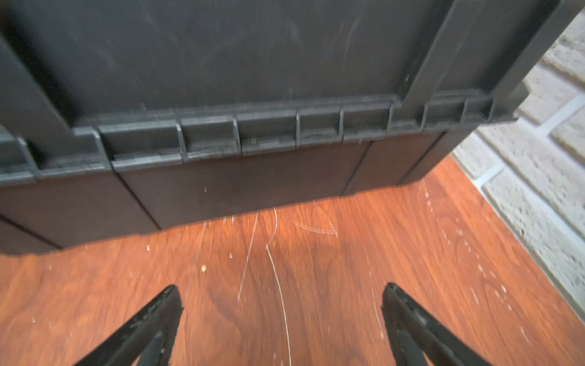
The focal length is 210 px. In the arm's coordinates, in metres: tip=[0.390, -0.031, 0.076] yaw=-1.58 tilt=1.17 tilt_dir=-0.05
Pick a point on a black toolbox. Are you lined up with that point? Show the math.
Black toolbox: at (253, 127)
Where the gripper would land if lowered straight down: (275, 321)
Gap right in the image ≈ -0.021 m
Gap up in the image ≈ 0.063 m
Image right, in the arm's axes = (cos(yaw), sin(yaw)) = (cos(-1.58), sin(-1.58)) = (-0.009, -1.000)
Image up, in the arm's axes = (-sin(yaw), cos(yaw)) = (1.000, -0.009)
Move = gap right × image right + gap up × image up = -0.021 × (-0.009, -1.000) + 0.063 × (1.000, -0.009) = (0.063, 0.020) m
Target = tip + move = (0.390, -0.031) + (0.063, 0.020) = (0.453, -0.011) m
Distance to move = √(0.063² + 0.020²) = 0.066 m
Lined up (within 0.02 m)? 0.066 ≥ 0.02, so no
